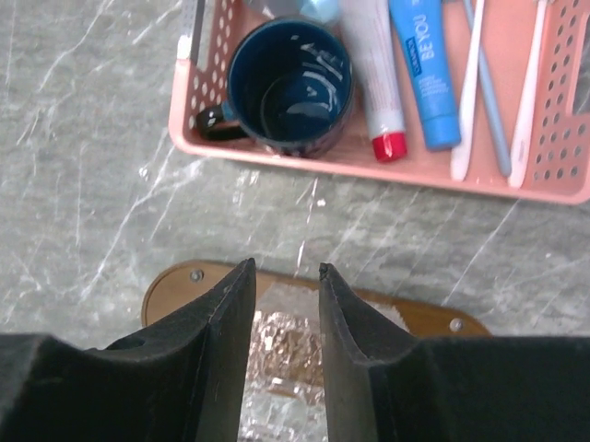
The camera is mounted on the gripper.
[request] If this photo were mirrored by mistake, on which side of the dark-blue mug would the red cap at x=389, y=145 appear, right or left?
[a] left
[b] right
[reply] a
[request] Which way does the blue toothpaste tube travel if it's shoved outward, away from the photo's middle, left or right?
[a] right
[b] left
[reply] a
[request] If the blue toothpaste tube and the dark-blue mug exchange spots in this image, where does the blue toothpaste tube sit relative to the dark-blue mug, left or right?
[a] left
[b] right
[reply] a
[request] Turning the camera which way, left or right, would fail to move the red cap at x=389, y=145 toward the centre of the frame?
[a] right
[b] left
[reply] b
